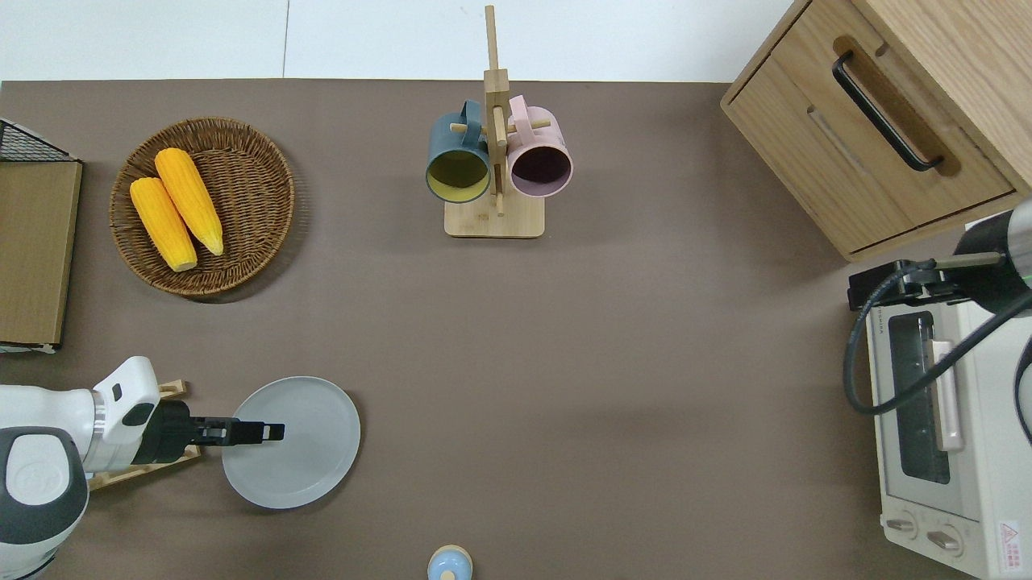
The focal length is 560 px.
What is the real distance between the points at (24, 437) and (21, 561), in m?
0.105
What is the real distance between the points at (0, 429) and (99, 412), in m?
0.080
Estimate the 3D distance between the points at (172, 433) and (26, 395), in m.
0.140
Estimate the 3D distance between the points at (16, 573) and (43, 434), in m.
0.118
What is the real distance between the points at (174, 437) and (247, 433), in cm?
7.7
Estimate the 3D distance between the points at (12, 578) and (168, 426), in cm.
18.0
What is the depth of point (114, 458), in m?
0.588
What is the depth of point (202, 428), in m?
0.664
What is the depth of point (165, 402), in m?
0.655
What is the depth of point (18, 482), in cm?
47.9
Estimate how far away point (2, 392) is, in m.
0.534
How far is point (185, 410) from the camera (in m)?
0.660
